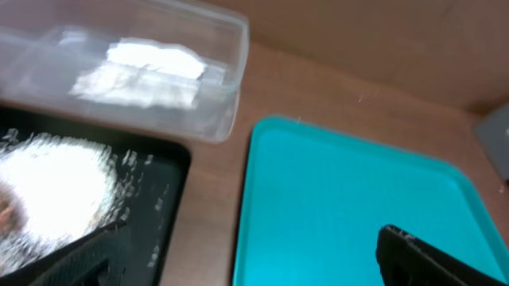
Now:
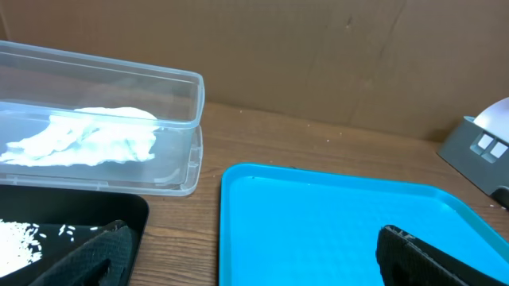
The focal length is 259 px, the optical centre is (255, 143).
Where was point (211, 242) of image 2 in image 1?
[236, 188]
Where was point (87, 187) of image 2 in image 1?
[140, 124]
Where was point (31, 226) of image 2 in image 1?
[103, 153]
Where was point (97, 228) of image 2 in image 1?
[149, 162]
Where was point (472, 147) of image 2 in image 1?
[507, 131]
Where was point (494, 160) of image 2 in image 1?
out of view
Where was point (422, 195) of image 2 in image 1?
[436, 171]
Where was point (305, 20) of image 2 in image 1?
out of view
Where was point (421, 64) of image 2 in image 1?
[494, 29]
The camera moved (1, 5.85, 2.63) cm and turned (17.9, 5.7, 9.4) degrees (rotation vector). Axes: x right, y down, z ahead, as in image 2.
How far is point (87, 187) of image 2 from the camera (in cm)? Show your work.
Match in image 1: (140, 124)
Lens distortion: small
Corrected for the turn = (140, 124) rotated by (-17.9, -5.7, -9.4) degrees = (107, 231)
Parallax in y = 231 - 187 = 44 px
Pixels from centre = 231 - 143 = 88 px
Depth = (focal length × move down - pixels from centre × move ahead) / parallax = (259 × 5.85 - 88 × 2.63) / 44 = (1515.15 - 231.44) / 44 = 1283.71 / 44 = 29.2 cm
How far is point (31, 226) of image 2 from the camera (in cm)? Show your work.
Match in image 1: (103, 153)
Lens distortion: small
Corrected for the turn = (103, 153) rotated by (-17.9, -5.7, -9.4) degrees = (63, 273)
Parallax in y = 273 - 226 = 47 px
Pixels from centre = 273 - 143 = 130 px
Depth = (focal length × move down - pixels from centre × move ahead) / parallax = (259 × 5.85 - 130 × 2.63) / 47 = (1515.15 - 341.9) / 47 = 1173.25 / 47 = 25.0 cm
